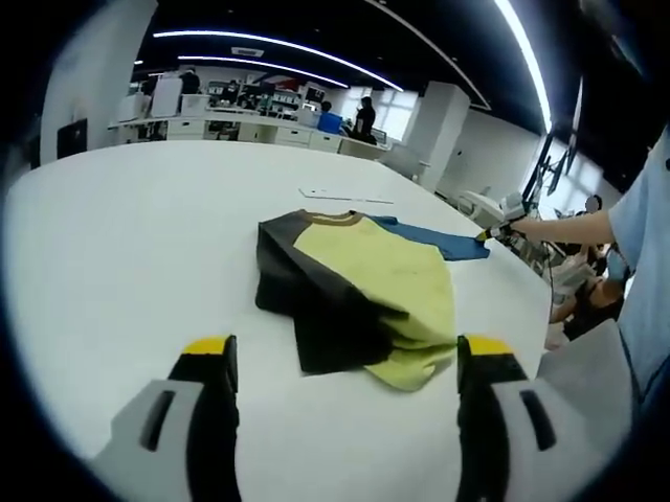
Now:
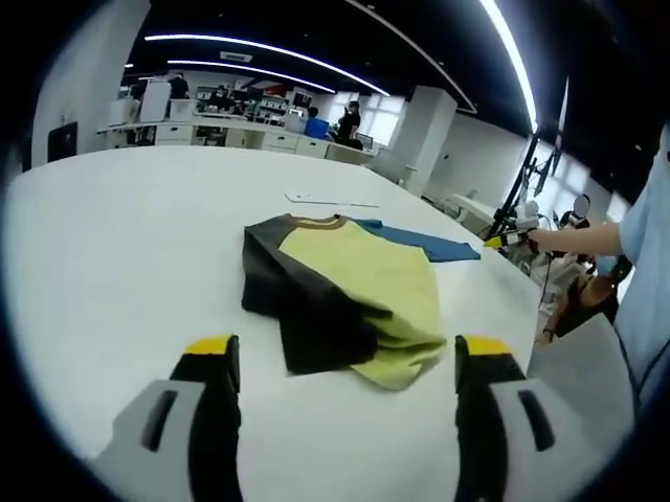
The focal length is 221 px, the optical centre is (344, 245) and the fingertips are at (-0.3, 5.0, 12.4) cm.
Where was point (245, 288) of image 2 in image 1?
[259, 285]
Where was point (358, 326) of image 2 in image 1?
[374, 327]
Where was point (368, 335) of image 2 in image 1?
[383, 336]
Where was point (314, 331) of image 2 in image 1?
[329, 330]
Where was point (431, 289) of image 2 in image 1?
[447, 288]
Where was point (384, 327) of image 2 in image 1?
[400, 328]
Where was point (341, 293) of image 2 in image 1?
[358, 293]
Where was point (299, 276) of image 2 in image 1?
[315, 274]
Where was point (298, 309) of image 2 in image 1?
[314, 308]
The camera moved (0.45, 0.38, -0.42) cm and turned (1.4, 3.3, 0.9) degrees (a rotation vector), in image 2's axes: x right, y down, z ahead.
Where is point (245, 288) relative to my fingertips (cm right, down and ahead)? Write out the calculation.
In image 1: (259, 285)
Lens distortion: small
Corrected for the turn = (259, 285) rotated by (-1.4, -3.3, -0.9) degrees = (244, 293)
Disparity in y = 293 - 288 = 5 px, too small to triangulate
Depth ≈ 20.7 cm
Right of the camera ≈ -10.2 cm
Down from the camera ≈ 4.3 cm
Offset = (right, down, depth) - fingertips = (-10.2, 4.3, 20.7) - (-0.3, 5.0, 12.4) = (-9.9, -0.7, 8.3) cm
Between the fingers? no
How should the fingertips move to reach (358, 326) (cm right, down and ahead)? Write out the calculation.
In image 1: (374, 327)
Lens distortion: small
Corrected for the turn = (374, 327) rotated by (-1.4, -3.3, -0.9) degrees = (363, 332)
Disparity in y = 332 - 326 = 6 px, too small to triangulate
Depth ≈ 21.2 cm
Right of the camera ≈ 1.4 cm
Down from the camera ≈ 8.2 cm
Offset = (right, down, depth) - fingertips = (1.4, 8.2, 21.2) - (-0.3, 5.0, 12.4) = (1.7, 3.2, 8.8) cm
Between the fingers? no
